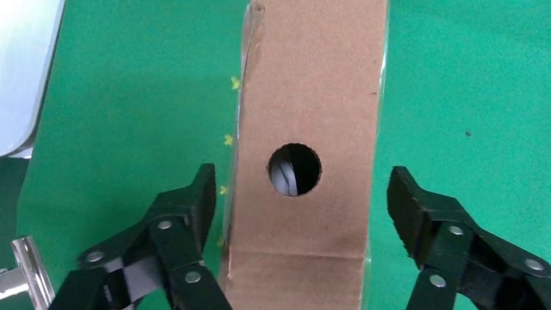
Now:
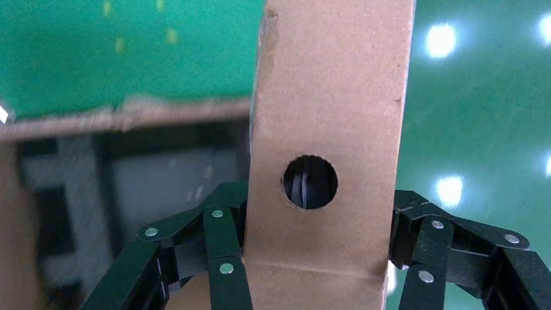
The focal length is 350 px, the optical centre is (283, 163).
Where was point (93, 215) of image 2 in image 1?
out of view
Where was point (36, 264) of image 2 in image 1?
out of view
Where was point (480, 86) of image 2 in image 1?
out of view
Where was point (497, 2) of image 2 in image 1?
out of view
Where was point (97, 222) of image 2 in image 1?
out of view
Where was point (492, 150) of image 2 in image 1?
out of view
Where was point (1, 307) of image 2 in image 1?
out of view
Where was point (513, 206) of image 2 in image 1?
out of view
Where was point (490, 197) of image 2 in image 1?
out of view
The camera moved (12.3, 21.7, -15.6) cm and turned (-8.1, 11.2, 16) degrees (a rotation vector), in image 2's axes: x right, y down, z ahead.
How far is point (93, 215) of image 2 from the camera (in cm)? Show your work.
Same point in image 1: out of view, so can't triangulate
Estimated depth ~ 47.1 cm
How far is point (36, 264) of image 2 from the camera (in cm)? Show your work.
Same point in image 1: out of view, so can't triangulate
Estimated depth ~ 45.8 cm
